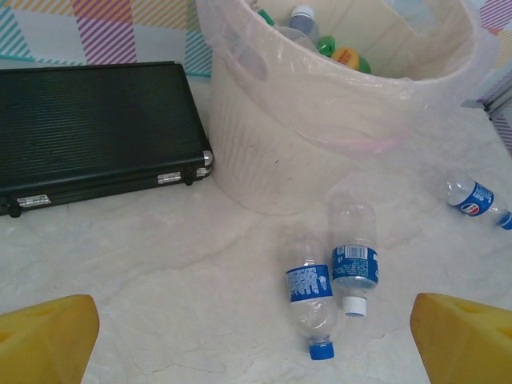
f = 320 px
Would a gripper starting at the left edge of the image have less or more risk of hitting the black case at 94,131 than one at the right edge? Return JSON.
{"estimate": "more"}

Which side of the black case at 94,131 would you tap to send it toward the middle of the picture, left or right? Return JSON.
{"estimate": "left"}

